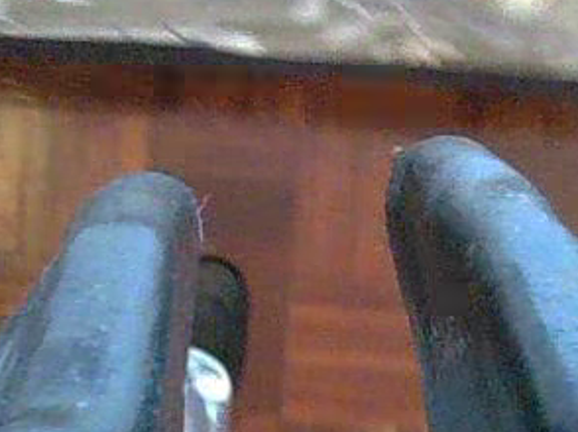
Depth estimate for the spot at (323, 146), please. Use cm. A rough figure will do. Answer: 68
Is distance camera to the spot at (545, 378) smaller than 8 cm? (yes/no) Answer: yes
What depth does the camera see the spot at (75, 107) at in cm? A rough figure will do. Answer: 66
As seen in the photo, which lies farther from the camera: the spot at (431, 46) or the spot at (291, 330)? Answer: spot at (291, 330)
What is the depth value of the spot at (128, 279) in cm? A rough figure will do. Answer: 7
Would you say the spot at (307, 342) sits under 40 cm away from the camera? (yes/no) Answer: no
